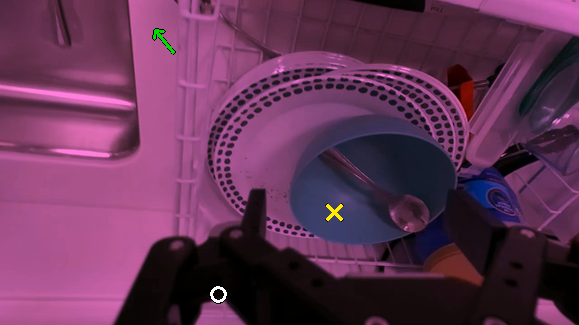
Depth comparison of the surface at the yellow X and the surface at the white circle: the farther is the surface at the yellow X.
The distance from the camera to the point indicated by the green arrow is 36.3 cm.
